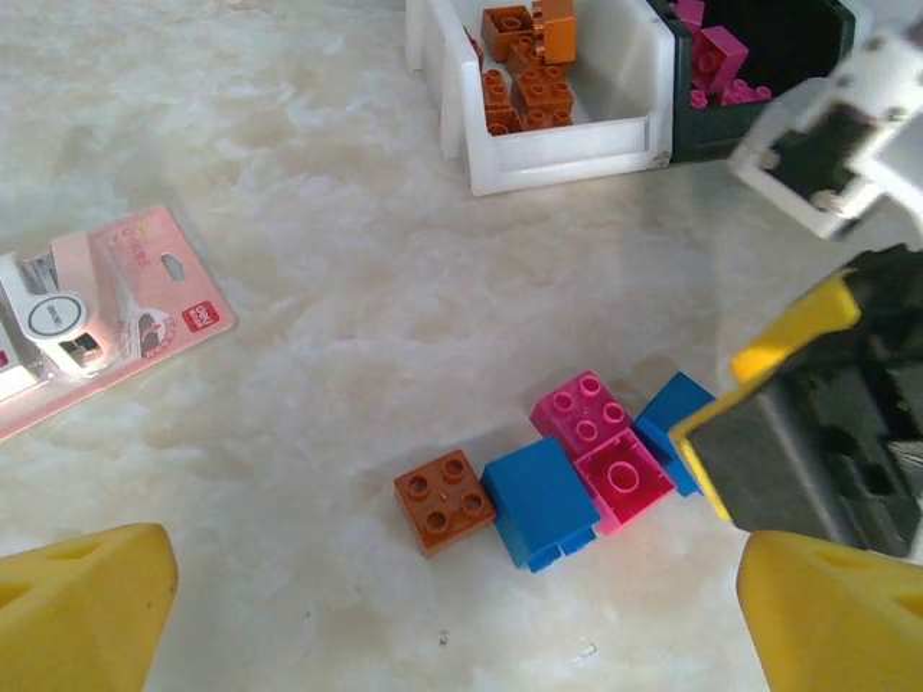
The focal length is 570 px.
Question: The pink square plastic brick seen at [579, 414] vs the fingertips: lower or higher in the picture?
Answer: higher

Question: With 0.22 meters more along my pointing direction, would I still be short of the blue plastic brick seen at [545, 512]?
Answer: nope

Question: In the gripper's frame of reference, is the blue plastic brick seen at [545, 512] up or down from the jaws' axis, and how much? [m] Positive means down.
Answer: 0.078

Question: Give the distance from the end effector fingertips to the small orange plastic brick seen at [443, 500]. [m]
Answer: 0.135

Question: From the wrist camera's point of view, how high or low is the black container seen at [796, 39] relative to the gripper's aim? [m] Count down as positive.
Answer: -0.093

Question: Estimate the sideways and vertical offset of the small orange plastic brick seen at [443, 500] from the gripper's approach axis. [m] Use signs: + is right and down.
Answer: (-0.005, 0.081)

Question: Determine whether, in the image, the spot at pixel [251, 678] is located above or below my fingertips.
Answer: below

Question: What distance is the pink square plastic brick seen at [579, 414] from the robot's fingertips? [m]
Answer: 0.167

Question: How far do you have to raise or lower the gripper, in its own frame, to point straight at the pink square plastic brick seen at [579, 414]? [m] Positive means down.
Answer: 0.064

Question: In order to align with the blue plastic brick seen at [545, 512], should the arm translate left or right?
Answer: right

